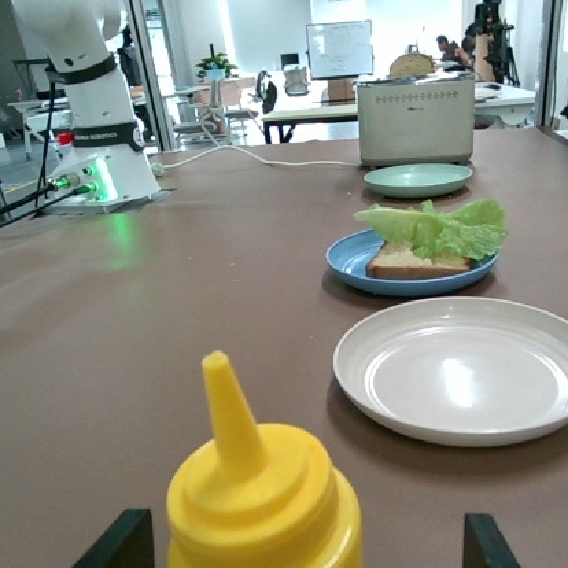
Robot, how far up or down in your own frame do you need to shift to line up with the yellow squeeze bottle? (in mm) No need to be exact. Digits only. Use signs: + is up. 30
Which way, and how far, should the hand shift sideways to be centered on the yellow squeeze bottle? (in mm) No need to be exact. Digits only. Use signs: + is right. -6
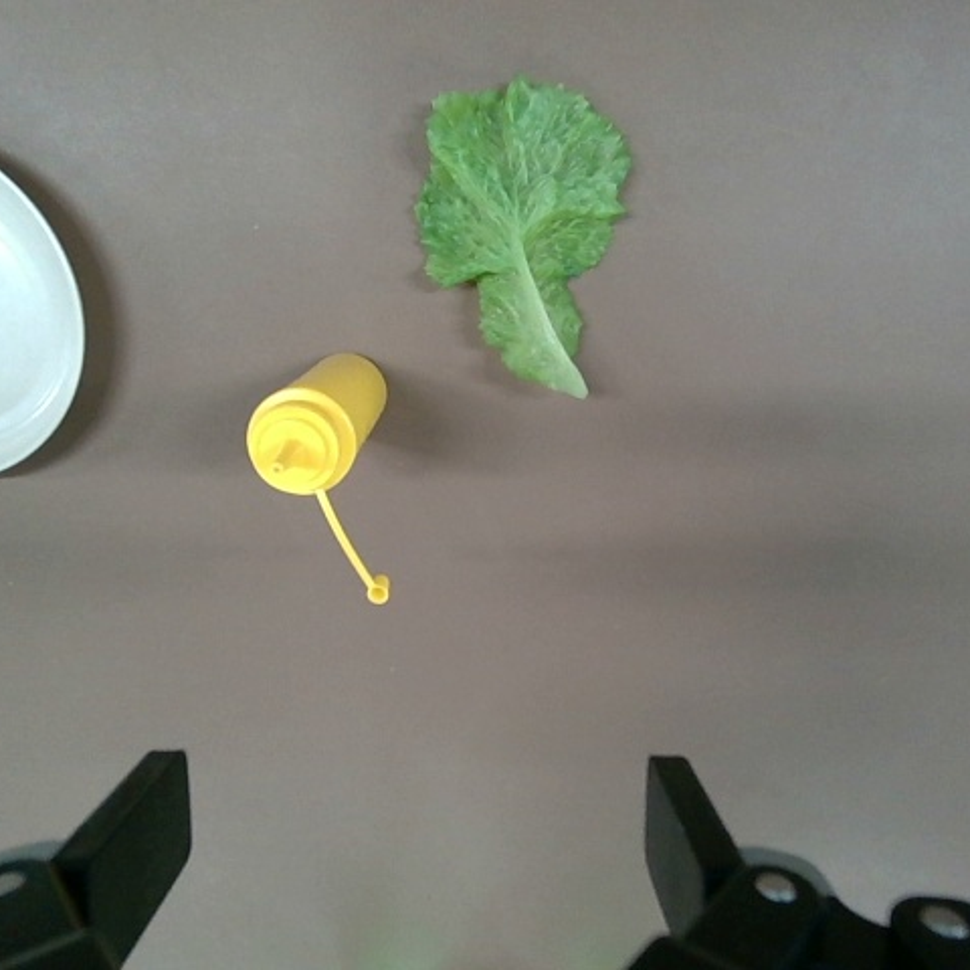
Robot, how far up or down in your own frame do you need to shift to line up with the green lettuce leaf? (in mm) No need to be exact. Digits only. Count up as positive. 180
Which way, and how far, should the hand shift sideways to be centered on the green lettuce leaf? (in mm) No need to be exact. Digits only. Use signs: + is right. 36
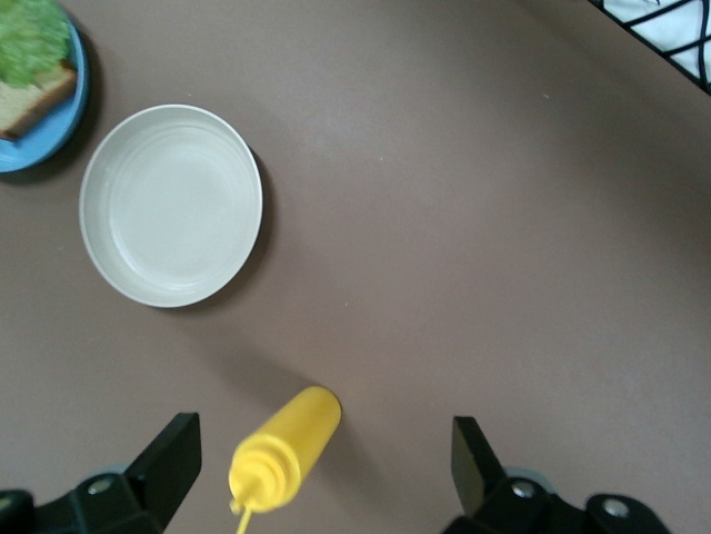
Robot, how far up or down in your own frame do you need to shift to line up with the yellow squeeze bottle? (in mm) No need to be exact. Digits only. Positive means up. -72
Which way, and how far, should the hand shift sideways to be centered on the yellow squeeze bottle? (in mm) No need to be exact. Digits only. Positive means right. -41
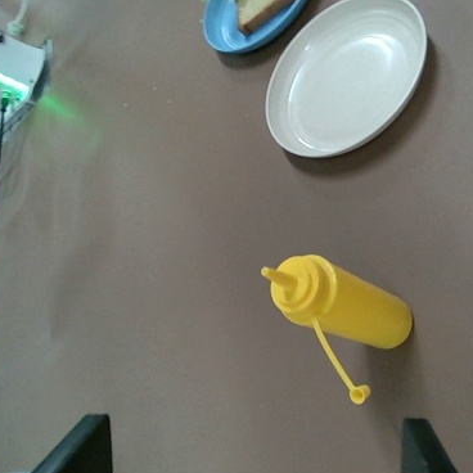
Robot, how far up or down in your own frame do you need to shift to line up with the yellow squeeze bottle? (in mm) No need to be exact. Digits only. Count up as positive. 12
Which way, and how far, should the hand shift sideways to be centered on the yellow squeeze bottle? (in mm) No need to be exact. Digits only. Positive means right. 27
